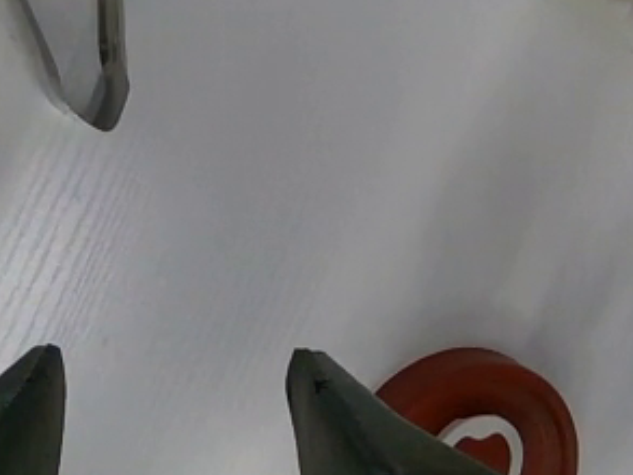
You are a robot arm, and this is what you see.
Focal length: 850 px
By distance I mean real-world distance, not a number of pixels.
How far is the point at (160, 406) away from the point at (247, 61)? Round it. Write numbers in words. Thirteen centimetres
Answer this for the image: the point at (392, 26) closer to the camera than the point at (33, 406)? No
Please report the distance between the lens and the point at (247, 61). Round it. Write numbers in words. Thirty centimetres
Straight-line distance, the point at (33, 406) to the point at (454, 473)? Round it. Write numbers in words. Six centimetres
How far off is the point at (160, 406) from whoever took this picture? Round it. Write numbers in words. Thirty-one centimetres
How far does the point at (454, 473) lie from the point of view of this shot? Round it. Write numbers in words. Nine centimetres
Under 20 centimetres from the camera, the point at (193, 460)? No
